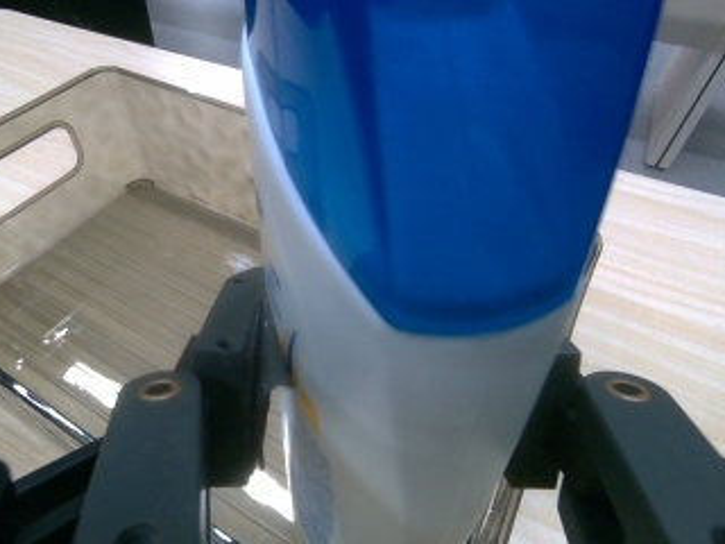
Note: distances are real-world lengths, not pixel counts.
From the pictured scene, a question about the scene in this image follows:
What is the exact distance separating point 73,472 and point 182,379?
0.02m

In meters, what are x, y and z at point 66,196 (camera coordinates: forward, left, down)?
(0.262, 0.166, -0.043)

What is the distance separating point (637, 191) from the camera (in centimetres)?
33.4

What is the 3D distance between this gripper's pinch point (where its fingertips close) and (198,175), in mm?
207

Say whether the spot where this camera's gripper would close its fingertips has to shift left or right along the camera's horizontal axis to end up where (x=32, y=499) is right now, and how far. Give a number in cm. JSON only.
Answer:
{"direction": "left", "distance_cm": 3.9}

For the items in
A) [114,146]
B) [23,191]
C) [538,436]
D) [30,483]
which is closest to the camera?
[30,483]

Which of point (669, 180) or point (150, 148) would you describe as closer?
point (150, 148)

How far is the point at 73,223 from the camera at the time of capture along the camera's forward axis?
0.27 meters

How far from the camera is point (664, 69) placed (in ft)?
5.42

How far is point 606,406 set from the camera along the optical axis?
0.07 metres

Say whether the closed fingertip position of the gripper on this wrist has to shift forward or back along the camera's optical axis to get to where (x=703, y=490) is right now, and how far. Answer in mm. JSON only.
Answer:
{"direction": "back", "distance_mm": 58}

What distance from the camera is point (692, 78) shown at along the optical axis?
4.397 ft

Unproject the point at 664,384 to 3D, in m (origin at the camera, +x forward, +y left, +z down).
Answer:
(0.238, -0.137, 0.051)

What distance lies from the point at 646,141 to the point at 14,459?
1.77 m

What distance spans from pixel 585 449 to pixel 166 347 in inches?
7.96

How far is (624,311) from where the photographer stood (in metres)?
0.27

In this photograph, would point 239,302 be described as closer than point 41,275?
Yes

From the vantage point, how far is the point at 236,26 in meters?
1.96

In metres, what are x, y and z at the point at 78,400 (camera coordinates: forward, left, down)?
(0.208, 0.127, 0.057)

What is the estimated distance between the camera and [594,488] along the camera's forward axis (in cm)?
6.8

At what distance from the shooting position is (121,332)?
0.763 feet

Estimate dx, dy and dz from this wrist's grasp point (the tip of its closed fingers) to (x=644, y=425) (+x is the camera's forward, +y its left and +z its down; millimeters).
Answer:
(-48, -37, 13)

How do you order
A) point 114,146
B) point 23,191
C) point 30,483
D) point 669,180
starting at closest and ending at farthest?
1. point 30,483
2. point 114,146
3. point 23,191
4. point 669,180

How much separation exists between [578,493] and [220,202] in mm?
257

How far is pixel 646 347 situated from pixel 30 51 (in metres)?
0.54

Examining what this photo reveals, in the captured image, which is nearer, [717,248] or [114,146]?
[114,146]

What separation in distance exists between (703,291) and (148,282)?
0.30 meters
